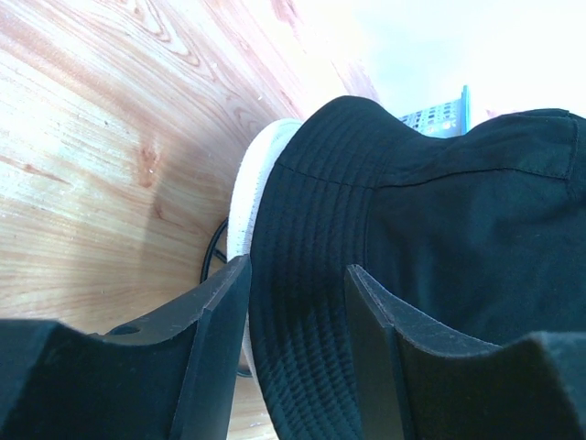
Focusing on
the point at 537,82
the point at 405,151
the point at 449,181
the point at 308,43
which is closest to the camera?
the point at 449,181

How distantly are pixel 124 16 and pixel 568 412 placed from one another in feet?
0.89

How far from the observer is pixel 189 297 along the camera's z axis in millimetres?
99

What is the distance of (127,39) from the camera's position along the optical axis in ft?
0.72

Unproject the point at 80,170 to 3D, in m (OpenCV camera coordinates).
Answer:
(-0.116, -0.028, 0.188)

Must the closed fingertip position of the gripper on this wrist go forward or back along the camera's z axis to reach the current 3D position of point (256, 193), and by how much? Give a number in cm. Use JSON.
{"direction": "forward", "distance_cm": 2.9}

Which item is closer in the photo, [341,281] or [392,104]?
[341,281]

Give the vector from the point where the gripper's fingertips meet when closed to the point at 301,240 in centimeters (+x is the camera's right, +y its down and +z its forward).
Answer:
(0.2, -1.0, 2.2)

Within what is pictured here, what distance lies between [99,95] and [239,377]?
223 millimetres

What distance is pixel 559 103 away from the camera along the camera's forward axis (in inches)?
30.69

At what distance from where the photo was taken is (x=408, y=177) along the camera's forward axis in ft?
0.59

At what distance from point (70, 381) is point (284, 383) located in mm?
134

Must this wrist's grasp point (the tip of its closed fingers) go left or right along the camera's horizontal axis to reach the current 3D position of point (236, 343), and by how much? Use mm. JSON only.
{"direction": "left", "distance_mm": 20}

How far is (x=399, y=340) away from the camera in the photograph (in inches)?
2.77

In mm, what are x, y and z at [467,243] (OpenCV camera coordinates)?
(74, 9, 156)

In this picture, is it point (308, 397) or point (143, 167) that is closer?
point (308, 397)

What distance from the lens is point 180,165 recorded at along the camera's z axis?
0.25m

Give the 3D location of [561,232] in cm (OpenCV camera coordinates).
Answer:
(11.1, 0.4, 15.0)

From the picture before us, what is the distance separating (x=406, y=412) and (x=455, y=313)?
10.0cm

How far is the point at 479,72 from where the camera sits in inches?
28.33

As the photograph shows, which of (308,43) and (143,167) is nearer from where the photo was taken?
(143,167)

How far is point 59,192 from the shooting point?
0.18 metres

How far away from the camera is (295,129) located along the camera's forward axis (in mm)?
198

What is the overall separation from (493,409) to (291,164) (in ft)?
0.50

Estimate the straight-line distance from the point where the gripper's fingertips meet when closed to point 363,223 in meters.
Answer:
0.04

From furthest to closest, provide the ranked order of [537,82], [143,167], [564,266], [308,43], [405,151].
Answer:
[537,82], [308,43], [143,167], [405,151], [564,266]

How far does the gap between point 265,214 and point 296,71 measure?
306 mm
